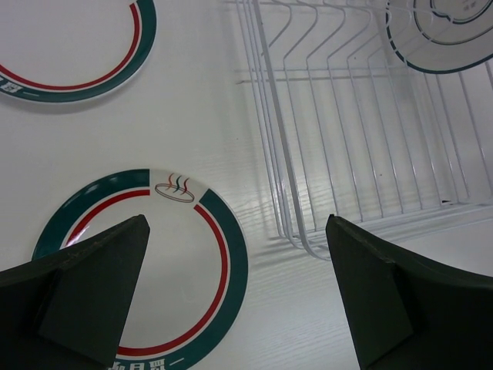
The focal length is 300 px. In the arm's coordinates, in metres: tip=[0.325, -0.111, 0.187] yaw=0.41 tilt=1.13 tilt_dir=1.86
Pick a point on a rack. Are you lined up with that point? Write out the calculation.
Rack: at (372, 142)
Spot straight below the gripper: (200, 243)
Gap right in the image ≈ 0.222 m
Gap up in the image ≈ 0.131 m
Image right, in the arm's axes = (cos(yaw), sin(yaw)) = (cos(0.41), sin(0.41)) = (0.917, 0.399)
Image up, in the arm's axes = (-sin(yaw), cos(yaw)) = (-0.399, 0.917)
Move = gap right × image right + gap up × image up = 0.222 × (0.917, 0.399) + 0.131 × (-0.399, 0.917) = (0.151, 0.209) m
Goal = tip + move = (0.325, -0.111) + (0.151, 0.209) = (0.476, 0.098) m
Distance to move = √(0.151² + 0.209²) = 0.258 m
Lined up (within 0.02 m)? 0.258 ≥ 0.02, so no
